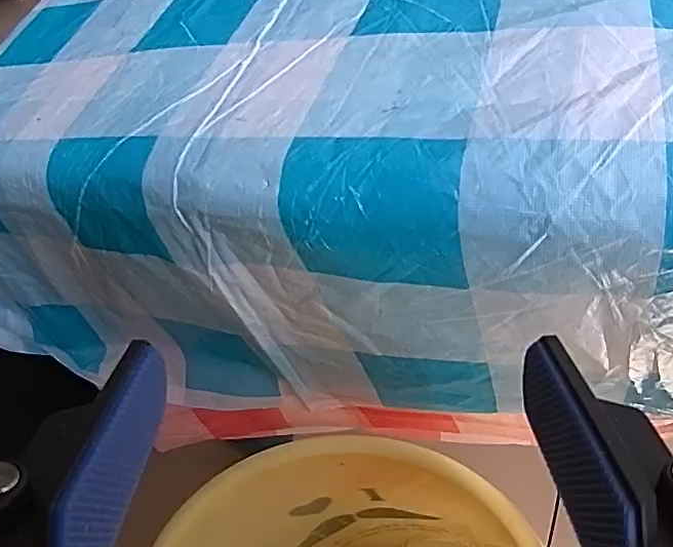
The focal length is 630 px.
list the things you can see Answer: Checked cloth, clear plastic cover, yellow round container, two gripper jaws and a brownish floor.
Could you check if the point at 408,215 is closer to the camera than 0.1 m? Answer: No
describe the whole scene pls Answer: A checked cloth in teal and white, with some red at its lower edge, hangs over a surface and is covered by wrinkled clear plastic. Below it is a round yellow container with dark markings inside, on a brownish floor. Two blue and black gripper jaws come in from the left and right.
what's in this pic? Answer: A gripper's two jaws are in front of a surface draped with a checked cloth under clear plastic, with a yellow round container below.
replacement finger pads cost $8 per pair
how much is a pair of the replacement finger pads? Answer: They cost $8 per pair.
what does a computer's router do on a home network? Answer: It passes data between the devices on the home network and the internet.
